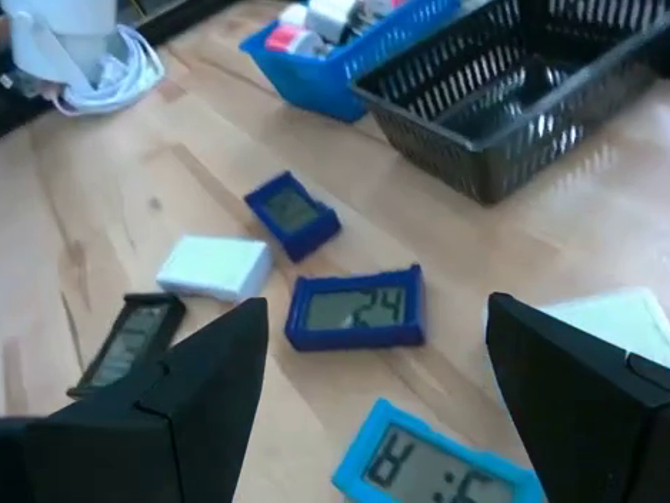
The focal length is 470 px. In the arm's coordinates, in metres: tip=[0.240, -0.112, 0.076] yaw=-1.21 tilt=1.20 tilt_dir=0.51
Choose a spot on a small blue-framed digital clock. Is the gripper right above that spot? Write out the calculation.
Small blue-framed digital clock: pixel (407, 466)
Spot straight below the gripper: (449, 451)
Offset right in the picture ≈ -0.015 m
Offset up in the picture ≈ -0.004 m
Picture right, in the arm's axes = (cos(yaw), sin(yaw)) = (cos(-1.21), sin(-1.21)) = (0.353, -0.936)
Picture up, in the arm's axes = (-sin(yaw), cos(yaw)) = (0.936, 0.353)
Move = offset right × picture right + offset up × picture up = -0.015 × (0.353, -0.936) + (-0.004) × (0.936, 0.353) = (-0.009, 0.013) m
New position = tip + move = (0.240, -0.112) + (-0.009, 0.013) = (0.231, -0.099) m
Length of the move = √((-0.009)² + 0.013²) = 0.016 m
Lined up (within 0.02 m)? 0.016 < 0.02, so yes
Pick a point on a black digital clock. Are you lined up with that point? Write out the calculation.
Black digital clock: pixel (150, 317)
Spot straight below the gripper: (449, 451)
Offset right in the picture ≈ -0.148 m
Offset up in the picture ≈ 0.088 m
Picture right, in the arm's axes = (cos(yaw), sin(yaw)) = (cos(-1.21), sin(-1.21)) = (0.353, -0.936)
Picture up, in the arm's axes = (-sin(yaw), cos(yaw)) = (0.936, 0.353)
Move = offset right × picture right + offset up × picture up = -0.148 × (0.353, -0.936) + 0.088 × (0.936, 0.353) = (0.030, 0.170) m
New position = tip + move = (0.240, -0.112) + (0.030, 0.170) = (0.270, 0.058) m
Length of the move = √(0.030² + 0.170²) = 0.173 m
Lined up (within 0.02 m)? 0.173 ≥ 0.02, so no
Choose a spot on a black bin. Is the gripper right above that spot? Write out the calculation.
Black bin: pixel (490, 97)
Spot straight below the gripper: (449, 451)
Offset right in the picture ≈ 0.061 m
Offset up in the picture ≈ 0.222 m
Picture right, in the arm's axes = (cos(yaw), sin(yaw)) = (cos(-1.21), sin(-1.21)) = (0.353, -0.936)
Picture up, in the arm's axes = (-sin(yaw), cos(yaw)) = (0.936, 0.353)
Move = offset right × picture right + offset up × picture up = 0.061 × (0.353, -0.936) + 0.222 × (0.936, 0.353) = (0.229, 0.021) m
New position = tip + move = (0.240, -0.112) + (0.229, 0.021) = (0.469, -0.091) m
Length of the move = √(0.229² + 0.021²) = 0.230 m
Lined up (within 0.02 m)? 0.230 ≥ 0.02, so no
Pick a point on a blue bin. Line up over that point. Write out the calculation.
Blue bin: pixel (312, 80)
Spot straight below the gripper: (449, 451)
Offset right in the picture ≈ -0.051 m
Offset up in the picture ≈ 0.248 m
Picture right, in the arm's axes = (cos(yaw), sin(yaw)) = (cos(-1.21), sin(-1.21)) = (0.353, -0.936)
Picture up, in the arm's axes = (-sin(yaw), cos(yaw)) = (0.936, 0.353)
Move = offset right × picture right + offset up × picture up = -0.051 × (0.353, -0.936) + 0.248 × (0.936, 0.353) = (0.214, 0.135) m
New position = tip + move = (0.240, -0.112) + (0.214, 0.135) = (0.454, 0.023) m
Length of the move = √(0.214² + 0.135²) = 0.253 m
Lined up to begin with (within 0.02 m)? 0.253 ≥ 0.02, so no
